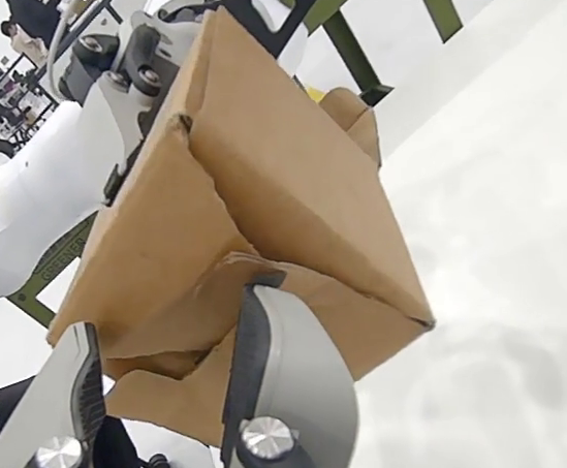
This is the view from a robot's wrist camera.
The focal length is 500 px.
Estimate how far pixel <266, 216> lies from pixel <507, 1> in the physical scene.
roughly 66.7 cm

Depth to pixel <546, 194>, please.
roughly 44.2 cm

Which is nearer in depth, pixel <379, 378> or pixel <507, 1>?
pixel <379, 378>

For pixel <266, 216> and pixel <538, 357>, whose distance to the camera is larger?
pixel <538, 357>

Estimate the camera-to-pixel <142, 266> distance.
roughly 12.0 cm

